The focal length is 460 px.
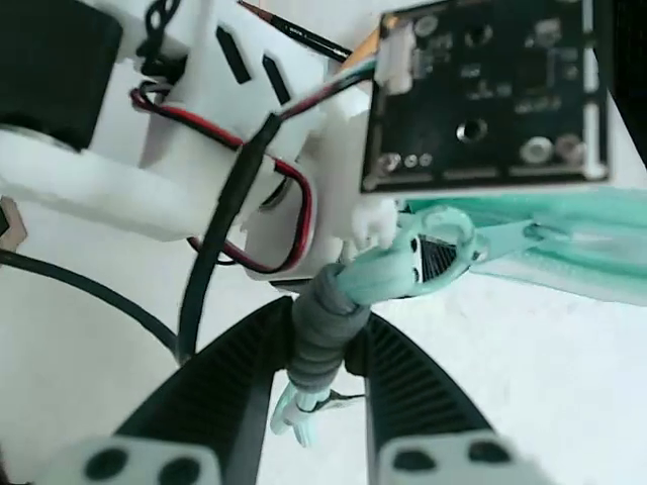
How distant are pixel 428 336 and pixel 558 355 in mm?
131

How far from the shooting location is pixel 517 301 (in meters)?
0.394

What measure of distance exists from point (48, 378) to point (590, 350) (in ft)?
1.402

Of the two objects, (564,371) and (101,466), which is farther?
(564,371)

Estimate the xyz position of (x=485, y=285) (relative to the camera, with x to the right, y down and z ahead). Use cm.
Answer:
(14.0, 4.2, 38.4)

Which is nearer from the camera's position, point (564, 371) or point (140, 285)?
point (140, 285)

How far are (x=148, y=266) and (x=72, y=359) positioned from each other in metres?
0.068

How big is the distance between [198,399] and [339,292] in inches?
1.62

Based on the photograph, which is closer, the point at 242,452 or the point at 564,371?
the point at 242,452

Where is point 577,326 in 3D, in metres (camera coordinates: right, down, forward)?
(0.232, 0.081, 0.411)

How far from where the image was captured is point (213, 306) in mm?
305

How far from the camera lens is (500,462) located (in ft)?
0.240

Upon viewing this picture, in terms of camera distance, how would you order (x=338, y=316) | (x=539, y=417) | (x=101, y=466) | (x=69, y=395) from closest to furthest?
(x=101, y=466), (x=338, y=316), (x=69, y=395), (x=539, y=417)

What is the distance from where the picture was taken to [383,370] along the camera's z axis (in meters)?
0.102

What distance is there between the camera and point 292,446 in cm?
31.1

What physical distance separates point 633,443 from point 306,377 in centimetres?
43.6

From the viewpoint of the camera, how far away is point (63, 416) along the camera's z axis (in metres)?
0.266

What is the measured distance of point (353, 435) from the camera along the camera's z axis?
0.330 metres

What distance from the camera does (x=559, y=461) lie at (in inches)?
15.34

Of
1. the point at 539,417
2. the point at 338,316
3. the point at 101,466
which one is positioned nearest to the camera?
the point at 101,466

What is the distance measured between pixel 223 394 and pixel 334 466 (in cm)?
26.4

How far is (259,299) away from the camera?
0.316 meters

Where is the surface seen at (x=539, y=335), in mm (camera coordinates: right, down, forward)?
(191, 87, 398)
